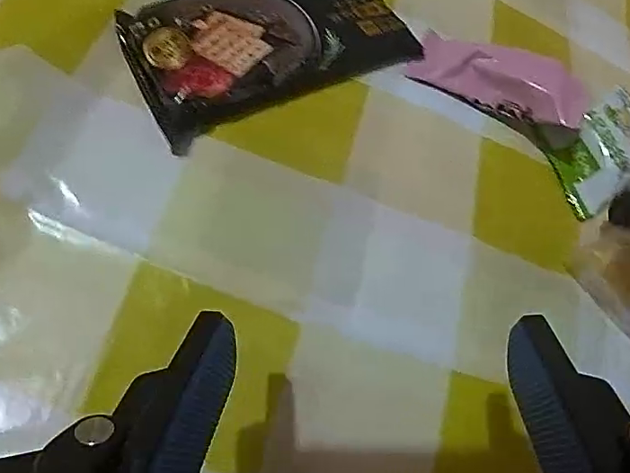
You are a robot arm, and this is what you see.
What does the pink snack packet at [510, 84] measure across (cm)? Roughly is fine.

Around 3 cm

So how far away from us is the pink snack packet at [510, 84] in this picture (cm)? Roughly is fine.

Around 25 cm

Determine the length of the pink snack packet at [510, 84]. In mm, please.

Around 81 mm

